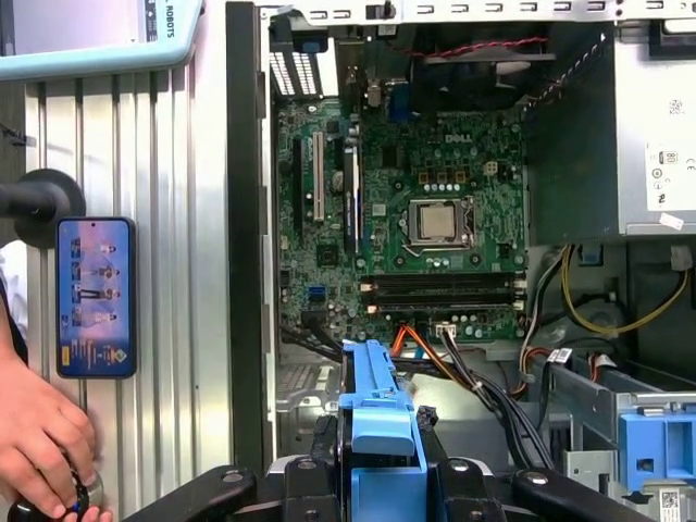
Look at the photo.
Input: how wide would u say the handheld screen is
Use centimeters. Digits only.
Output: 8.1
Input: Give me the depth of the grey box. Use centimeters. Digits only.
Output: 28.4
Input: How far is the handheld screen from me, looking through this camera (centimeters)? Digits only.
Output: 43.7
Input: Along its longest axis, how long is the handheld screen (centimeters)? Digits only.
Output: 16.4
